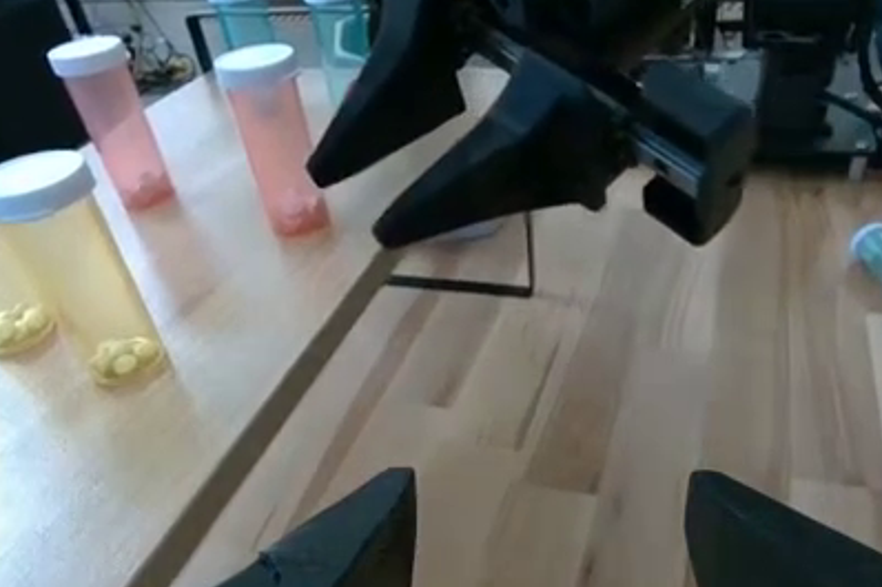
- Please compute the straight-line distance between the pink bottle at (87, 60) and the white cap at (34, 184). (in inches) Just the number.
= 4.8
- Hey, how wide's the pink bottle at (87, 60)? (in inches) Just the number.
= 0.9
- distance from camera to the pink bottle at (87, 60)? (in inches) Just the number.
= 10.2
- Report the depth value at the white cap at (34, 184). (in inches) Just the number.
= 6.7
